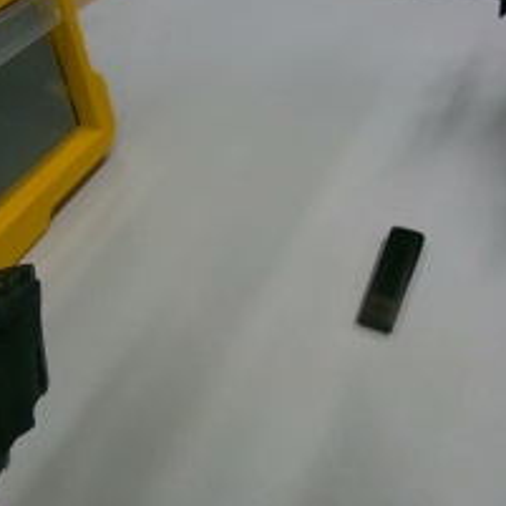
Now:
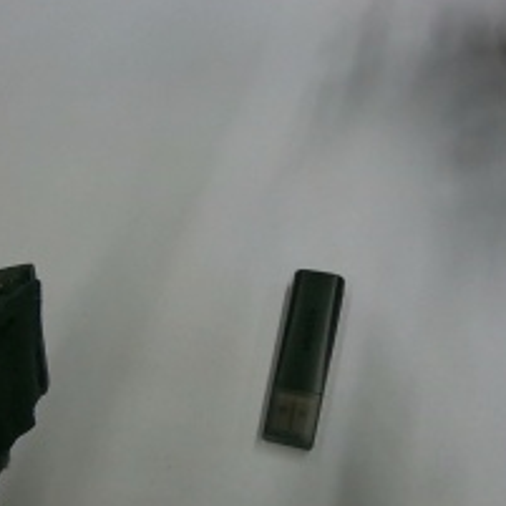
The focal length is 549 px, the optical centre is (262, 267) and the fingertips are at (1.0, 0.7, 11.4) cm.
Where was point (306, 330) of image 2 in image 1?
[395, 262]
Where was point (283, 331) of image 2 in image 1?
[378, 263]
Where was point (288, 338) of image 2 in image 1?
[381, 268]
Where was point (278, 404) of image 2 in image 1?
[371, 302]
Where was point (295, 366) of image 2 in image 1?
[386, 281]
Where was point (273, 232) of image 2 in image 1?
[377, 203]
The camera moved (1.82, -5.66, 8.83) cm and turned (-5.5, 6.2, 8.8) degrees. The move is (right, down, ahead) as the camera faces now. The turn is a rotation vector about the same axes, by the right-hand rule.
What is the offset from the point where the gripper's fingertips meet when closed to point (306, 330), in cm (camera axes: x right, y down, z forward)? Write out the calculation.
Same point in image 1: (395, 262)
Lens distortion: small
Without the rotation = (395, 262) rotated by (5.5, -6.2, -8.8) degrees = (328, 194)
Shift in y = 194 - 330 = -136 px
Pixels from centre = 194 - 267 = -73 px
Depth = (focal length * move down - pixels from centre * move ahead) / shift = (549 * (-5.66) - (-73) * 8.83) / (-136) = (-3107.34 - (-644.59)) / (-136) = -2462.75 / (-136) = 18.1 cm
Right of the camera = (x - centre x) * depth / focal length = (306 - 262) * 18.1 / 549 = 1.5 cm
Down from the camera = (y - centre y) * depth / focal length = (330 - 267) * 18.1 / 549 = 2.1 cm
From the fingertips = (right, down, depth) - fingertips = (1.5, 2.1, 18.1) - (1.0, 0.7, 11.4) = (0.5, 1.4, 6.7) cm
Would the fingertips close on that exact spot? no
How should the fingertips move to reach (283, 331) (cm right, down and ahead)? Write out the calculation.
Same point in image 1: (378, 263)
Lens distortion: small
Without the rotation = (378, 263) rotated by (5.5, -6.2, -8.8) degrees = (312, 198)
Shift in y = 198 - 331 = -133 px
Pixels from centre = 198 - 267 = -69 px
Depth = (focal length * move down - pixels from centre * move ahead) / shift = (549 * (-5.66) - (-69) * 8.83) / (-133) = (-3107.34 - (-609.27)) / (-133) = -2498.07 / (-133) = 18.8 cm
Right of the camera = (x - centre x) * depth / focal length = (283 - 262) * 18.8 / 549 = 0.7 cm
Down from the camera = (y - centre y) * depth / focal length = (331 - 267) * 18.8 / 549 = 2.2 cm
From the fingertips = (right, down, depth) - fingertips = (0.7, 2.2, 18.8) - (1.0, 0.7, 11.4) = (-0.3, 1.5, 7.4) cm
Would the fingertips close on that exact spot? no
